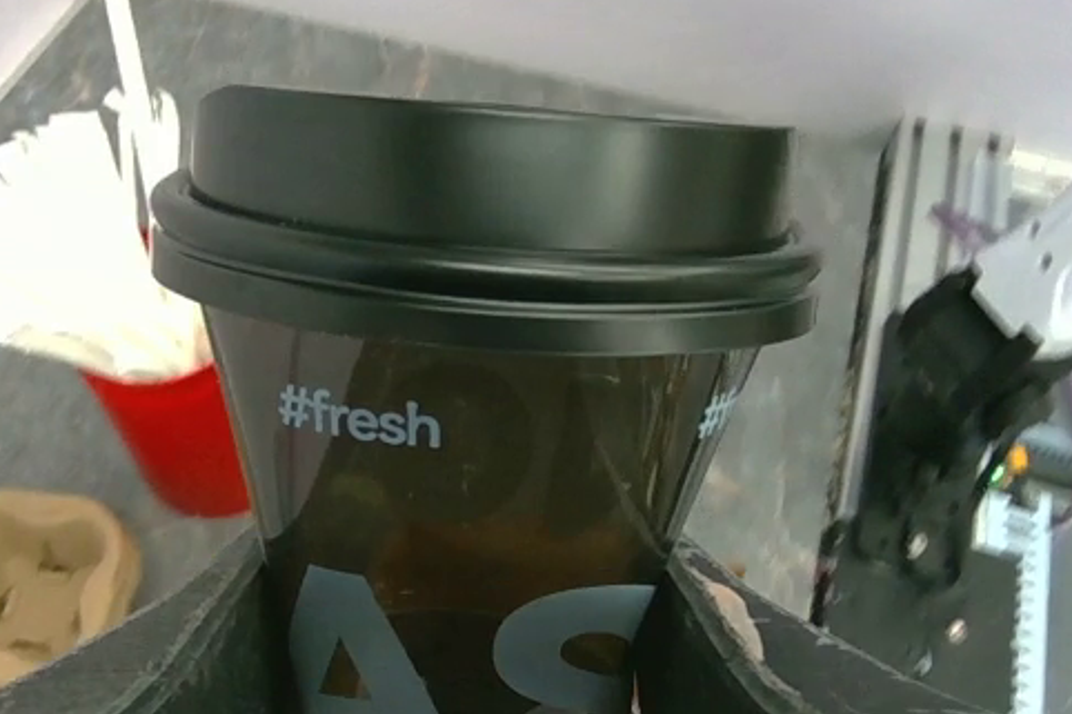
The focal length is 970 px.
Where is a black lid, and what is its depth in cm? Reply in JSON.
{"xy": [443, 223], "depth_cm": 9.1}
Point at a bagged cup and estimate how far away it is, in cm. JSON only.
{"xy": [497, 283], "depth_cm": 8.9}
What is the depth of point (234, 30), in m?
0.846
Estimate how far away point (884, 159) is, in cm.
77.6
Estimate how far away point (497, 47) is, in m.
0.859
